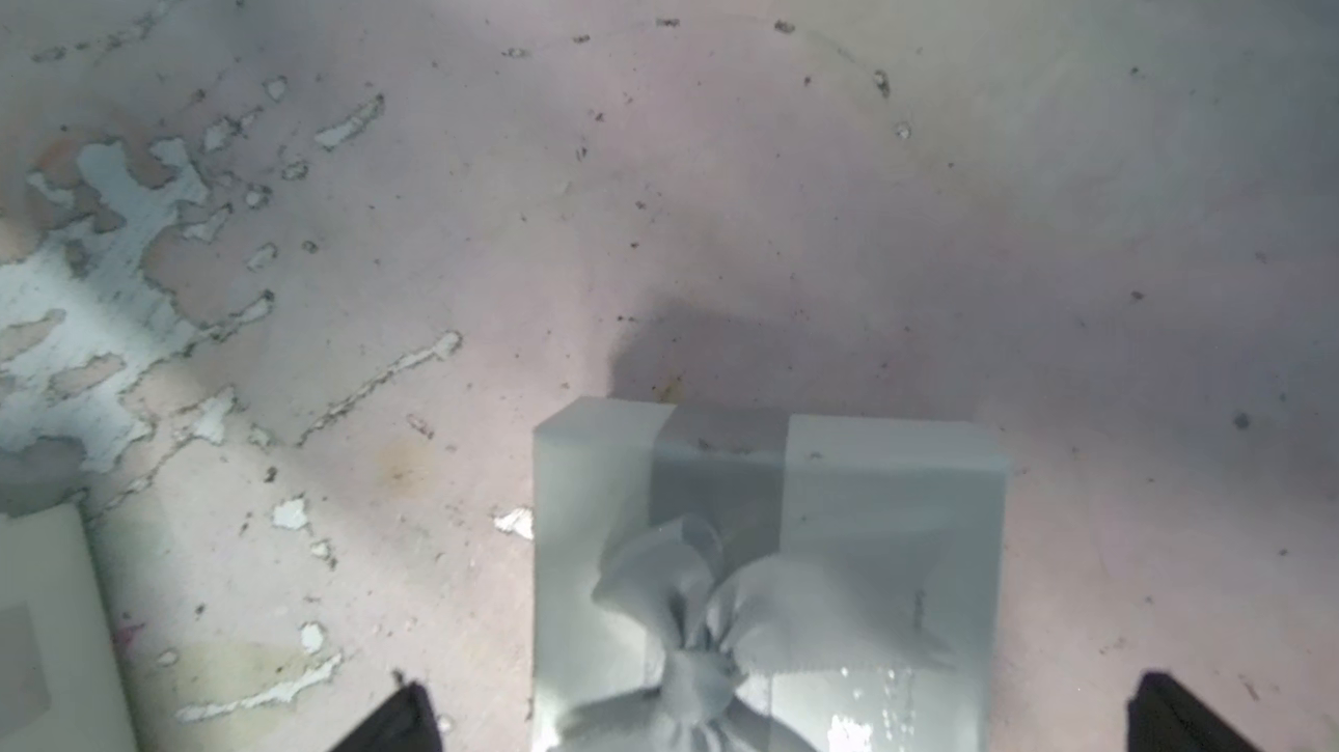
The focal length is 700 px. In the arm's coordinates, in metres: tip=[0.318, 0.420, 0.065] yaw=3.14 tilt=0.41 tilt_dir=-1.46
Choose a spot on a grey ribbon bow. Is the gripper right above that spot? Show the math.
Grey ribbon bow: pixel (689, 667)
Spot straight below the gripper: (773, 672)
Gap right in the picture ≈ -0.012 m
Gap up in the picture ≈ 0.002 m
Picture right, in the arm's axes = (cos(yaw), sin(yaw)) = (cos(3.14), sin(3.14)) = (-1.000, 0.002)
Picture up, in the arm's axes = (-sin(yaw), cos(yaw)) = (-0.002, -1.000)
Move = gap right * picture right + gap up * picture up = -0.012 * (-1.000, 0.002) + 0.002 * (-0.002, -1.000) = (0.012, -0.002) m
Goal = tip + move = (0.318, 0.420) + (0.012, -0.002) = (0.330, 0.418) m
Distance to move = sqrt(0.012^2 + (-0.002)^2) = 0.012 m
Lined up (within 0.02 m)? 0.012 < 0.02, so yes
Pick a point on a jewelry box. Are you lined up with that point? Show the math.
Jewelry box: pixel (763, 484)
Spot straight below the gripper: (773, 672)
Gap right in the picture ≈ -0.001 m
Gap up in the picture ≈ 0.025 m
Picture right, in the arm's axes = (cos(yaw), sin(yaw)) = (cos(3.14), sin(3.14)) = (-1.000, 0.002)
Picture up, in the arm's axes = (-sin(yaw), cos(yaw)) = (-0.002, -1.000)
Move = gap right * picture right + gap up * picture up = -0.001 * (-1.000, 0.002) + 0.025 * (-0.002, -1.000) = (0.001, -0.025) m
Goal = tip + move = (0.318, 0.420) + (0.001, -0.025) = (0.319, 0.395) m
Distance to move = sqrt(0.001^2 + (-0.025)^2) = 0.025 m
Lined up (within 0.02 m)? 0.025 >= 0.02, so no
